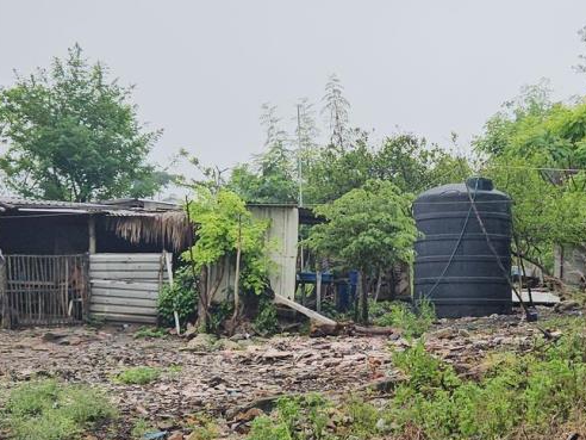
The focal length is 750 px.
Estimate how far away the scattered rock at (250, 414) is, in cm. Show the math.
Endpoints: (232, 417), (264, 412)
Real size ~ 25.9 cm
Size in pixels = sqrt((264 - 232)**2 + (417 - 412)**2) = 32 px
Depth = focal length * real size / size in pixels = 750 * 25.9 / 32 = 607.0 cm
